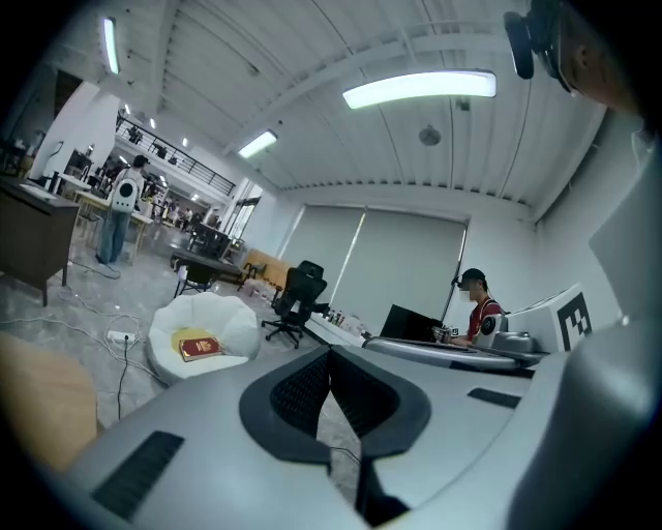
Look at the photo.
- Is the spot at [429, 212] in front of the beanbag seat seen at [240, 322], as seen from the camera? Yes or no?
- No
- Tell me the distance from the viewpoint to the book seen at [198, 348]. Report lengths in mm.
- 816 millimeters
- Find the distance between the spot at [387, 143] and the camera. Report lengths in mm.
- 1690 millimeters
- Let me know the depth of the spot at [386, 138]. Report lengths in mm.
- 1615 millimeters
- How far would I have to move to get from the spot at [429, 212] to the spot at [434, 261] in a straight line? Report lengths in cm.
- 77.9 centimeters
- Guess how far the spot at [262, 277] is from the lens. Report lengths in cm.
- 364.2 centimeters
